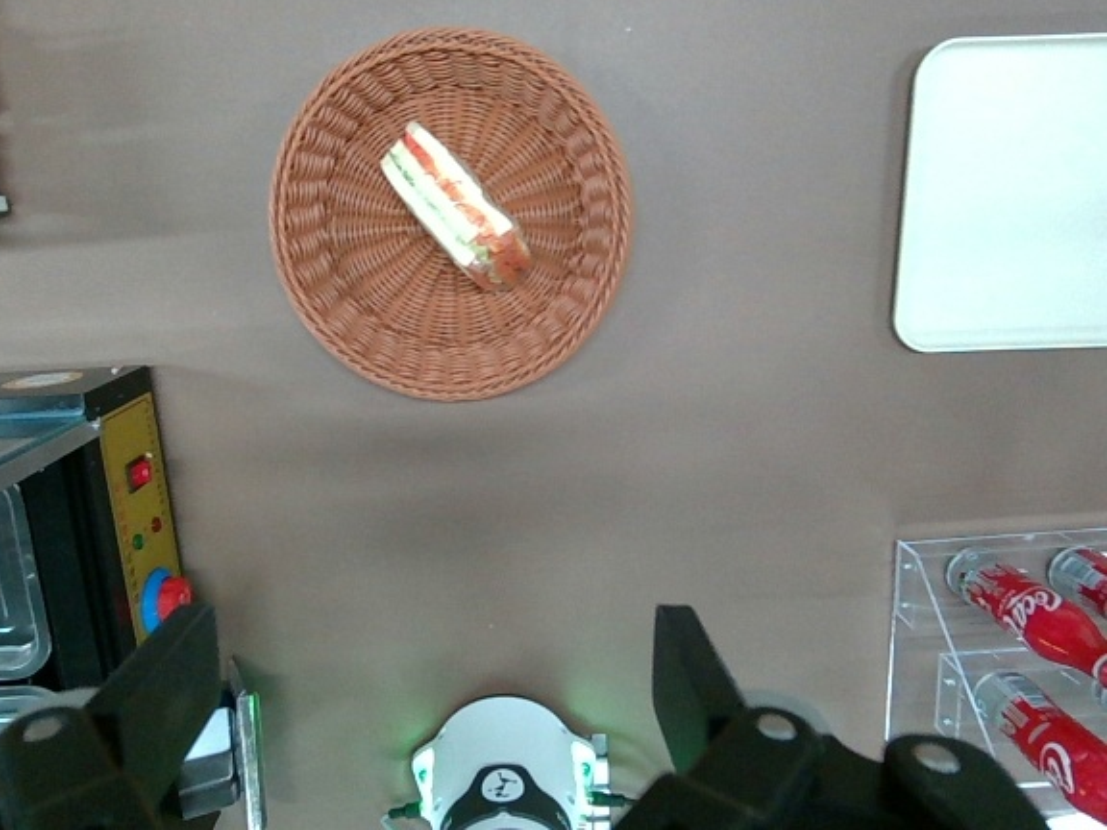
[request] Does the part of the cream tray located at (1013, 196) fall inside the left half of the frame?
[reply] no
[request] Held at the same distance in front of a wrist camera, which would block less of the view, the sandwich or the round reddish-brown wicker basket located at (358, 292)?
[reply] the sandwich
